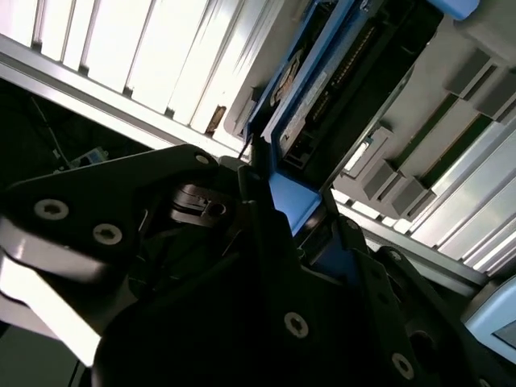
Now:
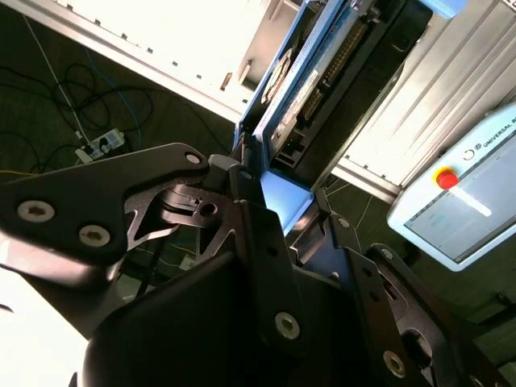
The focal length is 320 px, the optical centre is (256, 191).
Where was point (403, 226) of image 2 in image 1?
[490, 335]
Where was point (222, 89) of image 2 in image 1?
[209, 133]
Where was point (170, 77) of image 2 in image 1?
[122, 115]
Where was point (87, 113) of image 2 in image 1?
[65, 128]
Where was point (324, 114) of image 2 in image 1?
moved
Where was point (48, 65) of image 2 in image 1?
hidden
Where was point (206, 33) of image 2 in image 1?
[180, 41]
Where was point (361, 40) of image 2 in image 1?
moved
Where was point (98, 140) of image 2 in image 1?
[79, 160]
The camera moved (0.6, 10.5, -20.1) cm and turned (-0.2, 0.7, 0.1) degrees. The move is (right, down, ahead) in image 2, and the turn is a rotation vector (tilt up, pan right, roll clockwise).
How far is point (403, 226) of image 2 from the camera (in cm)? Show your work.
Same point in image 1: (490, 335)
Lens distortion: small
Without the rotation = (490, 335) rotated by (0.2, -0.7, -0.1) degrees = (484, 332)
Shift in y = 332 − 226 = 106 px
Pixels from centre = 332 − 191 = 141 px
Depth = (focal length × move down − pixels from centre × move ahead) ÷ shift = (320 × 10.5 − 141 × (-20.1)) ÷ 106 = (3360 − (-2834.1)) ÷ 106 = 6194.1 ÷ 106 = 58.4 cm
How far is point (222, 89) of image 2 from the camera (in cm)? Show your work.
Same point in image 1: (209, 133)
Lens distortion: small
Without the rotation = (209, 133) rotated by (0.2, -0.7, -0.1) degrees = (205, 132)
Shift in y = 132 − 89 = 43 px
Pixels from centre = 132 − 191 = -59 px
Depth = (focal length × move down − pixels from centre × move ahead) ÷ shift = (320 × 10.5 − (-59) × (-20.1)) ÷ 43 = (3360 − 1185.9) ÷ 43 = 2174.1 ÷ 43 = 50.6 cm
